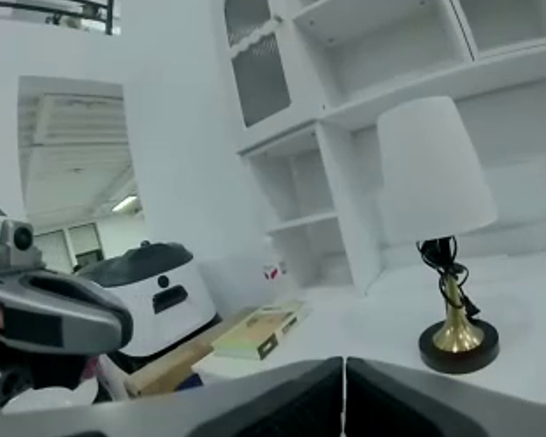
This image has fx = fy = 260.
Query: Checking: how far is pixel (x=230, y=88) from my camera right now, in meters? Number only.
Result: 0.861
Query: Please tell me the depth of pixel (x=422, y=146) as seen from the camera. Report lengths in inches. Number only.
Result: 11.3
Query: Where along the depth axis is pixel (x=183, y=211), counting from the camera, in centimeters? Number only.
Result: 158.3
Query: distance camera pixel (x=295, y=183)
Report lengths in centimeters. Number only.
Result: 104.2
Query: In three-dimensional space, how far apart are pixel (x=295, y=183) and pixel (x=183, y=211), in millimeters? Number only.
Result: 823
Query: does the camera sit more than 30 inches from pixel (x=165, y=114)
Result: yes
